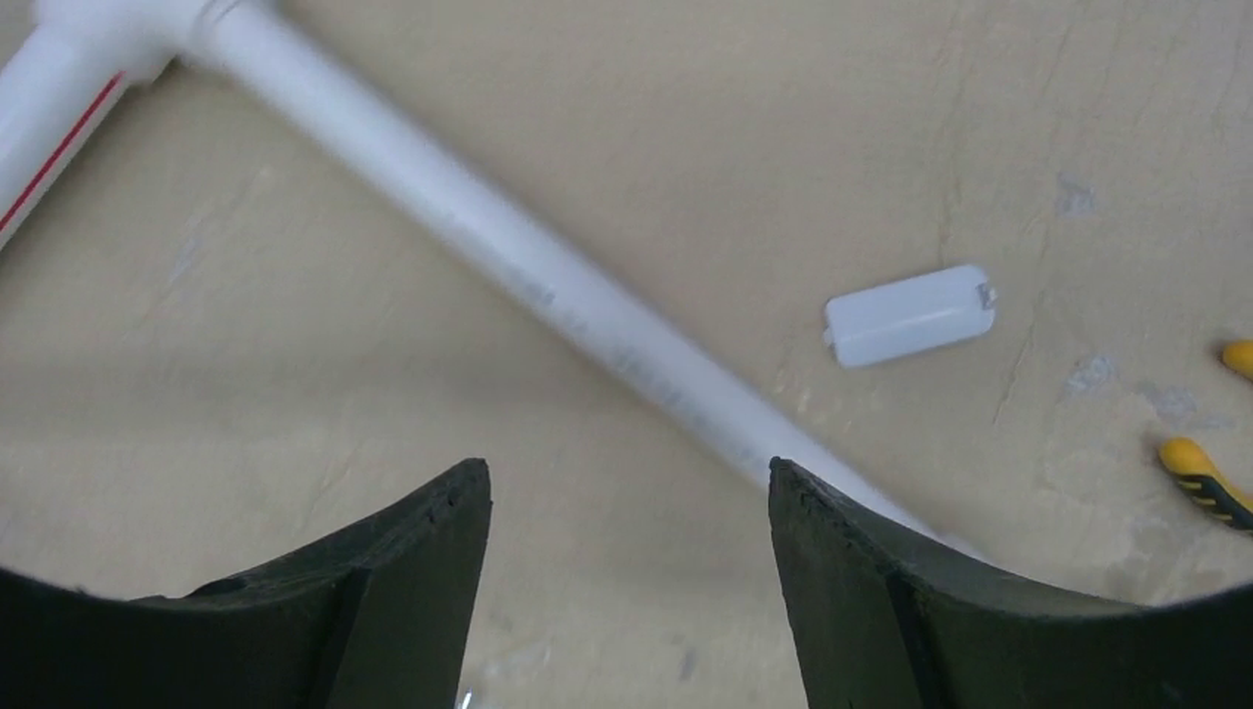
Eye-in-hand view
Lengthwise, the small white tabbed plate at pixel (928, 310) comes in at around 64 mm.
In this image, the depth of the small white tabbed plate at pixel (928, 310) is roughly 237 mm.
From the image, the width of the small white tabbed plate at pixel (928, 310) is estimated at 27 mm.
